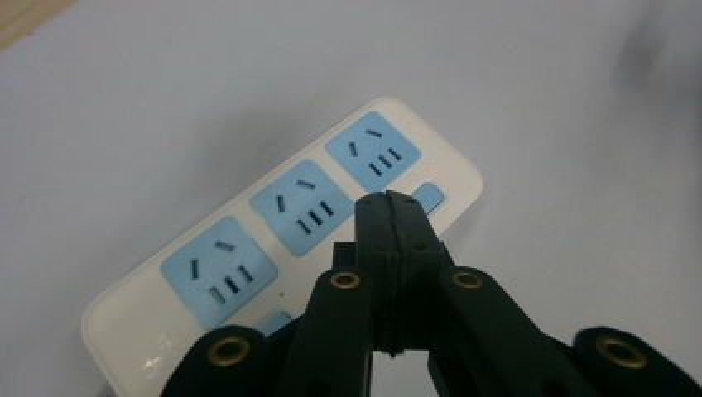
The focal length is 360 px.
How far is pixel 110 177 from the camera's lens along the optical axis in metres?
0.18

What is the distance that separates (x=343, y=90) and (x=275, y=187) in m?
0.09

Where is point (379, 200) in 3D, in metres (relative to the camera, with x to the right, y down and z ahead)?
(0.008, 0.001, 0.103)

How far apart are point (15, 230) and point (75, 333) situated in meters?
0.06

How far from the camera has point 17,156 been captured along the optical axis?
183 mm

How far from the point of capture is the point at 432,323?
7.6 centimetres

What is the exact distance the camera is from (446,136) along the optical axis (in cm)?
21.1

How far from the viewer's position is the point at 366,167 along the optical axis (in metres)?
0.16

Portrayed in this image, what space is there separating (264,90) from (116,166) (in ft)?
0.29

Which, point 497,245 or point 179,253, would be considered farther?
point 497,245

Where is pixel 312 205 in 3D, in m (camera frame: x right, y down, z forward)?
(-0.017, 0.003, 0.154)

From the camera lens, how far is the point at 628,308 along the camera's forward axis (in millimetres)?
178

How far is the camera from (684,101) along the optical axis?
0.24 metres

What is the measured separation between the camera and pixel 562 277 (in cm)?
18.1

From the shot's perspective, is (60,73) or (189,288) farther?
(60,73)

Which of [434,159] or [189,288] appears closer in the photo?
[189,288]

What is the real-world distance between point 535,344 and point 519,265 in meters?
0.14

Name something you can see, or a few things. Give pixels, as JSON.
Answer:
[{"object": "small blue button", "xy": [426, 197]}]
